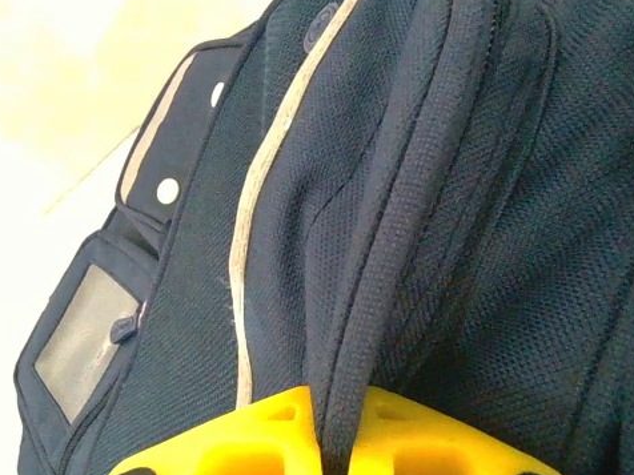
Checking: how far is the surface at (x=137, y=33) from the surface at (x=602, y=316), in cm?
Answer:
42.4 cm
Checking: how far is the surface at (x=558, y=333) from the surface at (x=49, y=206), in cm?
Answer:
48.6 cm
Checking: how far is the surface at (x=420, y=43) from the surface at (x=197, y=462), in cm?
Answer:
6.7 cm
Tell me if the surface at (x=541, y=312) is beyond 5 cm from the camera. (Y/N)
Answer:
Y
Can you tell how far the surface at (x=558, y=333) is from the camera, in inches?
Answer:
3.1 in
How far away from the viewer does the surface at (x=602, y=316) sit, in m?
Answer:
0.075 m
